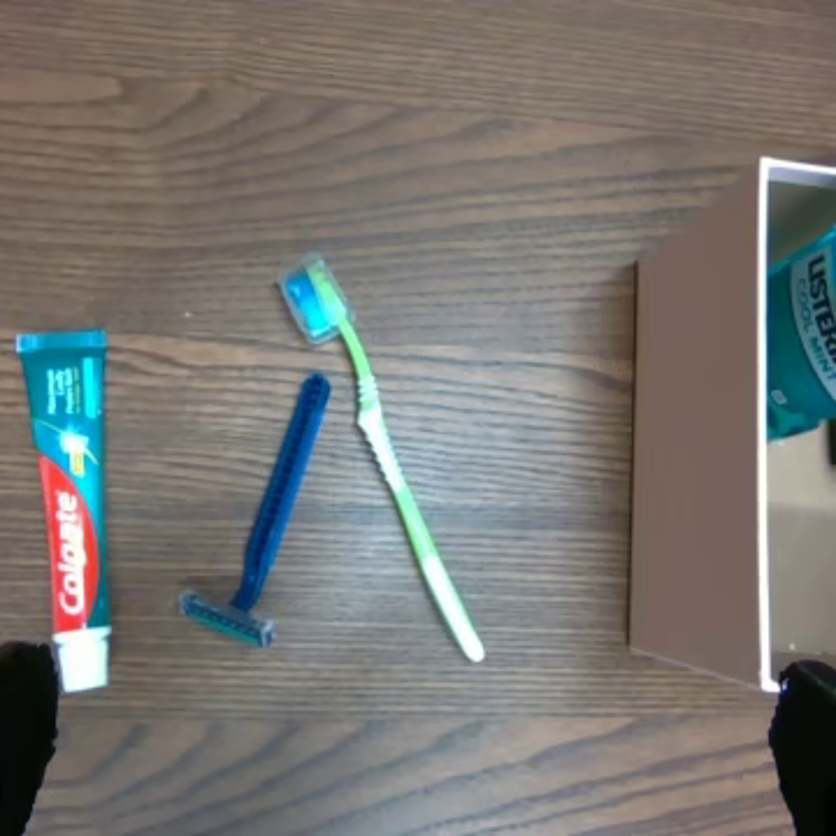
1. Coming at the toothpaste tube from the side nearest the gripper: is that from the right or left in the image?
right
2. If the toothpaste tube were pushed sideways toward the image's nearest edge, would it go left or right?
left
